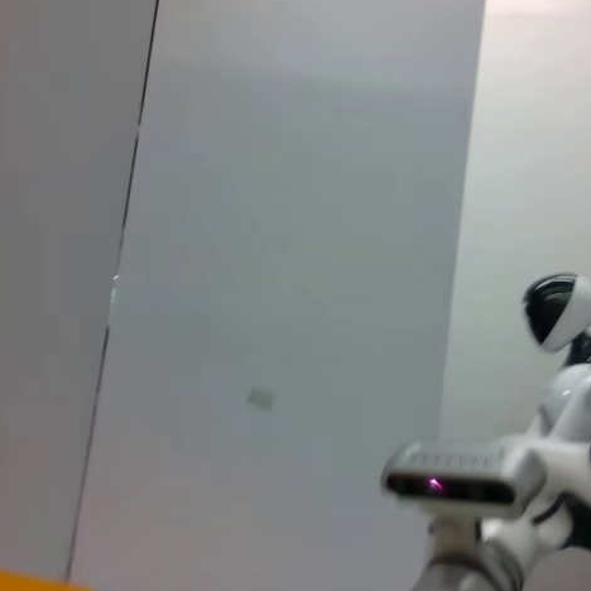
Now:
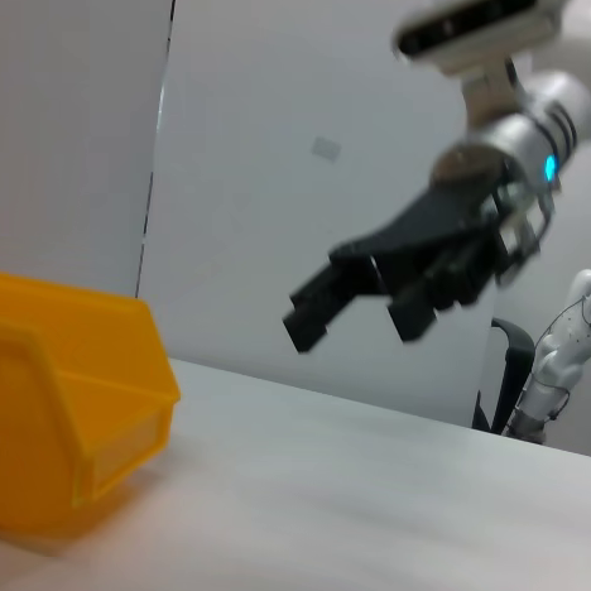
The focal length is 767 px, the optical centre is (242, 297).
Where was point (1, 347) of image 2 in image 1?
out of view
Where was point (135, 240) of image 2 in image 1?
[73, 487]
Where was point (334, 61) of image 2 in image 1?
[265, 320]
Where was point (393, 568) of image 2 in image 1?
out of view
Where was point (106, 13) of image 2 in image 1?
[57, 284]
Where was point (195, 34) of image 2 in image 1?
[137, 293]
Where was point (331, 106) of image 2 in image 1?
[264, 360]
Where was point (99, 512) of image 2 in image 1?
out of view
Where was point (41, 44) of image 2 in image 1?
out of view
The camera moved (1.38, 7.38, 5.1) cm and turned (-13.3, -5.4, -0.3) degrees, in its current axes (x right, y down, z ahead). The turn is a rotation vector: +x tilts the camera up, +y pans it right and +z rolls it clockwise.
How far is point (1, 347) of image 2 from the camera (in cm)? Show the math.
Match in image 1: out of view, so can't triangulate
Depth by eye ≈ 41.2 cm
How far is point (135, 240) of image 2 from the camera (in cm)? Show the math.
Match in image 1: (73, 487)
Lens distortion: small
Corrected for the turn = (73, 487) rotated by (13.3, 5.4, 0.3) degrees = (151, 303)
Parallax in y = 303 - 240 = 63 px
Pixels from centre = 303 - 297 = 6 px
Depth = (focal length · move down - pixels from centre · move ahead) / parallax = (767 · 7.38 - 6 · 5.1) / 63 = (5660.46 - 30.6) / 63 = 5629.86 / 63 = 89.4 cm
